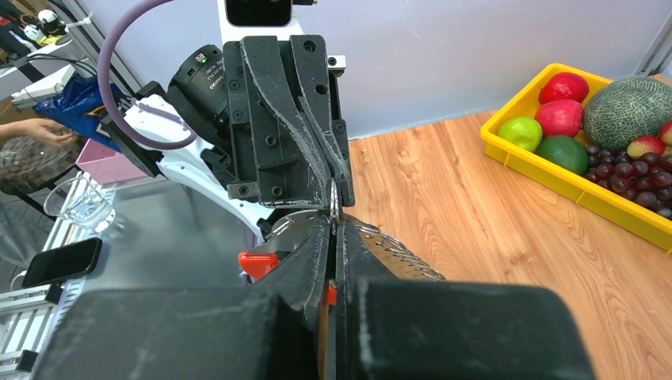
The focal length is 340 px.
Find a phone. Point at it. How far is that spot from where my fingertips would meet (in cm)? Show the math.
Where the fingertips would meet: at (318, 229), depth ≈ 14.9 cm
Phone: at (63, 263), depth ≈ 64.4 cm
Forward = object depth − fingertip depth = 64.4 − 14.9 = 49.5 cm
Right of the fingertips ≈ -50.9 cm
Down from the fingertips ≈ 12.6 cm
Total distance = √(forward² + right² + down²) = √(49.5² + (-50.9)² + 12.6²) = 72.1 cm
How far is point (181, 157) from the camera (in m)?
0.47
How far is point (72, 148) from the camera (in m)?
1.14
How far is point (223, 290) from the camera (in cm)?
3.4
